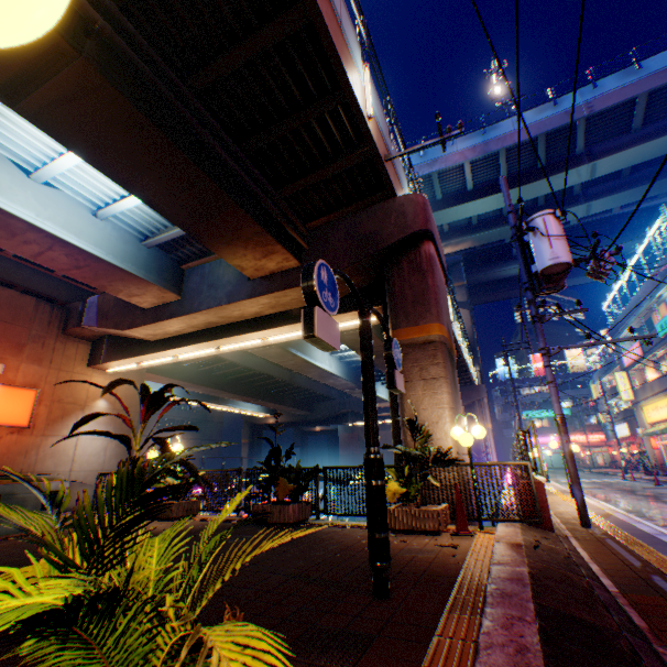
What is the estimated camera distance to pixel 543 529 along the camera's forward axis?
7058 mm

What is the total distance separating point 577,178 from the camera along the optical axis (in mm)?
29189

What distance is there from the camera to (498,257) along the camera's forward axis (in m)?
45.1

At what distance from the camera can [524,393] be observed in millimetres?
65554

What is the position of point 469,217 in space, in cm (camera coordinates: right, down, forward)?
(1374, -1176, 3574)

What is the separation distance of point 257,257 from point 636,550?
11.1m

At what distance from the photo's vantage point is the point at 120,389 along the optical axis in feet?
62.3

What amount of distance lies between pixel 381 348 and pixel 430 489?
12512 mm

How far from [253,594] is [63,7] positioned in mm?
4610

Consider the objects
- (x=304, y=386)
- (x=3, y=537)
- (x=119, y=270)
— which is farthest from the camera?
(x=304, y=386)

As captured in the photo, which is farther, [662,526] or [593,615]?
[662,526]

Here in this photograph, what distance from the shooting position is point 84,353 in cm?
1758

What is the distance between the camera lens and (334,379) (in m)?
28.1

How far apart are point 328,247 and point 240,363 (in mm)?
19365

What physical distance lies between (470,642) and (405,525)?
14.3ft

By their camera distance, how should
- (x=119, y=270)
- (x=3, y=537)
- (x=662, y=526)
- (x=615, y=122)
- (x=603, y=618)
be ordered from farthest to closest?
(x=615, y=122)
(x=119, y=270)
(x=662, y=526)
(x=3, y=537)
(x=603, y=618)

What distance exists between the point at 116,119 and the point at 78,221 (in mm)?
5337

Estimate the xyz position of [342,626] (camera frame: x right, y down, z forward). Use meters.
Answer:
(0.08, 2.46, 2.95)

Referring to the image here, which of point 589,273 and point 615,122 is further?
point 615,122

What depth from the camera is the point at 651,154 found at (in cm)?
2707

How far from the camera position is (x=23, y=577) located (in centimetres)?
121

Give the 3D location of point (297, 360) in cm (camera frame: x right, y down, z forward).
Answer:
(-232, 174, 2278)
